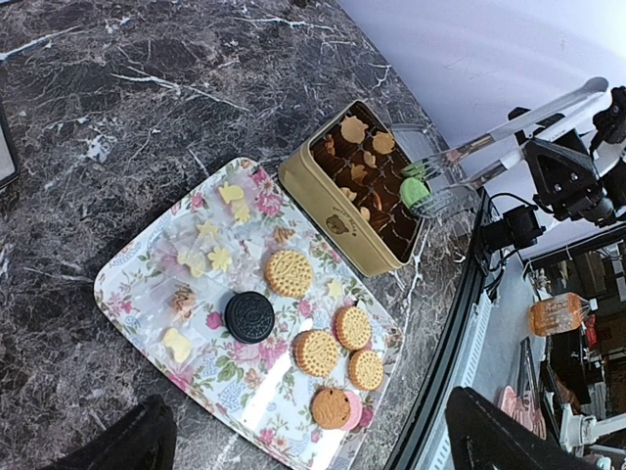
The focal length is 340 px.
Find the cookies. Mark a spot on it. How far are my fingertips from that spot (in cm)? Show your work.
Where the fingertips would meet: pixel (312, 414), depth ≈ 9.2 cm
Cookies: pixel (290, 272), depth ≈ 32.7 cm
Forward = object depth − fingertip depth = 32.7 − 9.2 = 23.5 cm
Right of the fingertips ≈ -1.7 cm
Down from the fingertips ≈ -1.8 cm
Total distance = √(forward² + right² + down²) = √(23.5² + (-1.7)² + (-1.8)²) = 23.6 cm
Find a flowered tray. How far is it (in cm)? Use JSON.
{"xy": [127, 284], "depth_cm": 23.8}
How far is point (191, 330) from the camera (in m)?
0.257
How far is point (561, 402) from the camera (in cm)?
77.9
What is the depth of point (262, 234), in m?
0.334
